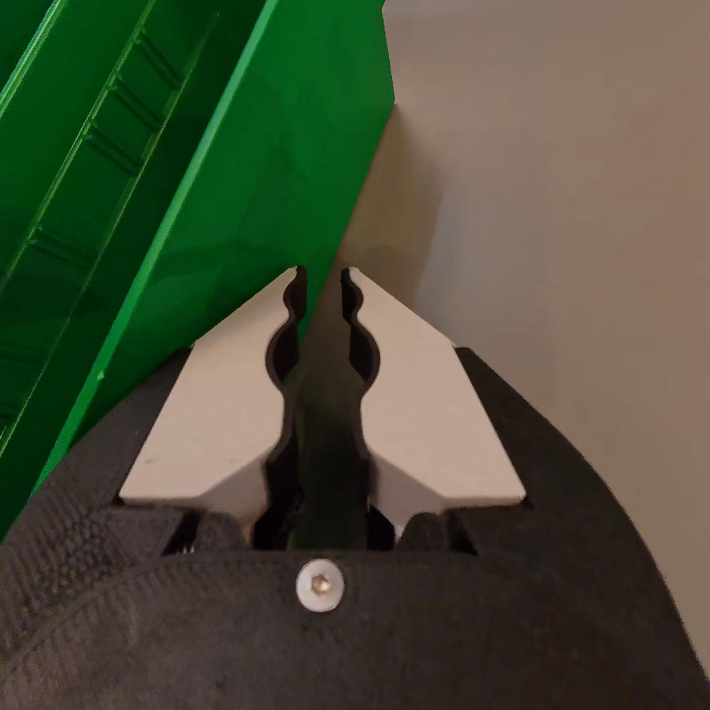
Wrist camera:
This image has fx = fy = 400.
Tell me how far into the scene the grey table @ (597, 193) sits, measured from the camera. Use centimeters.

15.7 centimeters

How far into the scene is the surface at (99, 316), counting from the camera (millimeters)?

170 millimeters

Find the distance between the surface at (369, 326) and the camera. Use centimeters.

10.2 centimeters

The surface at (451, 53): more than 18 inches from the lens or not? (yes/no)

no

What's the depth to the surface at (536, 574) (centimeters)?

6.0 centimeters

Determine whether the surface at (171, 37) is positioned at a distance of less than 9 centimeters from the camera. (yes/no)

no

